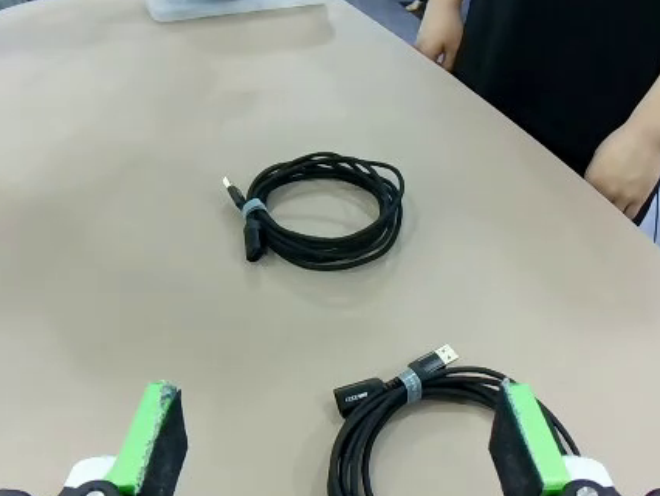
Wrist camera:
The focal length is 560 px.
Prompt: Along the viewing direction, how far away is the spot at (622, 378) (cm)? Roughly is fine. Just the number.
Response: 37

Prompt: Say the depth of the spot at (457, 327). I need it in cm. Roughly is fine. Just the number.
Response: 40

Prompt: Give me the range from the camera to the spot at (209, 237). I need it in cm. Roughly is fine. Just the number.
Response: 46

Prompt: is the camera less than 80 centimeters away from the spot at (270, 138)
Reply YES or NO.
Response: YES

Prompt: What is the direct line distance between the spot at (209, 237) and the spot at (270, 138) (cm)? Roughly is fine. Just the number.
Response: 16

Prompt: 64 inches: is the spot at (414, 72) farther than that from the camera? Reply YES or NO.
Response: NO

